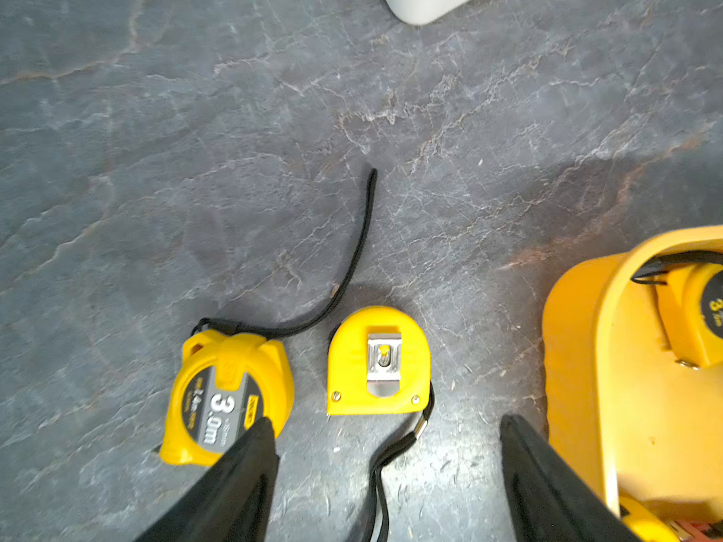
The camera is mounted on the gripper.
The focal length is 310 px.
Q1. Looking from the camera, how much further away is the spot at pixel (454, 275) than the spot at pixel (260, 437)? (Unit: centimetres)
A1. 9.9 cm

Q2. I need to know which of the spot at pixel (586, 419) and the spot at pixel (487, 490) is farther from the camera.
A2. the spot at pixel (487, 490)

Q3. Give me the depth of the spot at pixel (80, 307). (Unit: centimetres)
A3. 19.1 cm

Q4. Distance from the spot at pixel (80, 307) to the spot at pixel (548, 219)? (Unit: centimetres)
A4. 28.8 cm

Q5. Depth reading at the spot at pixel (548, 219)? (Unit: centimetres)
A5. 19.0 cm

